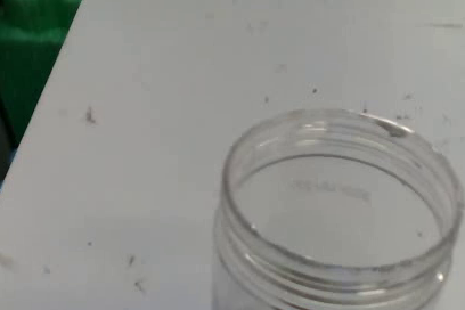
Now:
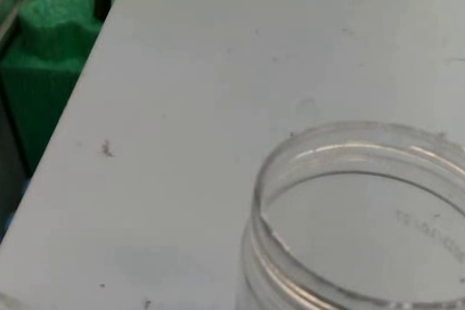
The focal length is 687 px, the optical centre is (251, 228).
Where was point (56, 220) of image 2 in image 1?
[43, 184]
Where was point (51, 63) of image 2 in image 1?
[34, 33]
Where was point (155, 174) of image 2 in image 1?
[137, 140]
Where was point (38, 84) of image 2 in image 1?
[21, 55]
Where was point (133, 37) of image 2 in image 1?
[113, 7]
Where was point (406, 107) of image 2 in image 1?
[375, 72]
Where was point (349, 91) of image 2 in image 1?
[321, 57]
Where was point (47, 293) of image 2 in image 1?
[37, 252]
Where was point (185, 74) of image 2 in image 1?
[163, 43]
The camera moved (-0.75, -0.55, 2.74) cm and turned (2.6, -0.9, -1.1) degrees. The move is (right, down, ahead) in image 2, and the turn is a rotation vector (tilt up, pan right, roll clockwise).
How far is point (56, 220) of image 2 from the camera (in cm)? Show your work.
In image 1: (43, 184)
Lens distortion: small
Corrected for the turn = (43, 184) rotated by (-2.6, 0.9, 1.1) degrees = (56, 212)
Parallax in y = 212 - 220 = -8 px, too small to triangulate
Depth by eye ~ 40.5 cm
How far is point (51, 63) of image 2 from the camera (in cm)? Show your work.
In image 1: (34, 33)
Lens distortion: small
Corrected for the turn = (34, 33) rotated by (-2.6, 0.9, 1.1) degrees = (52, 63)
Parallax in x = 52 - 51 = 1 px, too small to triangulate
Depth by eye ~ 67.3 cm
